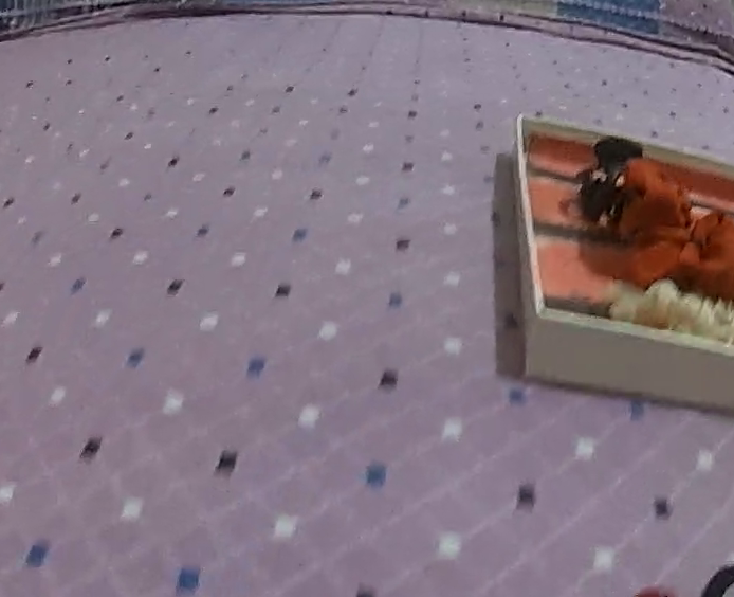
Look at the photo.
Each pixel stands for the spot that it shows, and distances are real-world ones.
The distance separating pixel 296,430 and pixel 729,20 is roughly 105.2 cm.
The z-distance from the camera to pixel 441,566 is 18.7 cm.
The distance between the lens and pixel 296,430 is 23.2 cm.
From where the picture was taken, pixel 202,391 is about 24.6 cm away.
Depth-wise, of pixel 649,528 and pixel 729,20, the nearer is pixel 649,528.
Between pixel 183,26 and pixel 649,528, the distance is 87.3 cm.
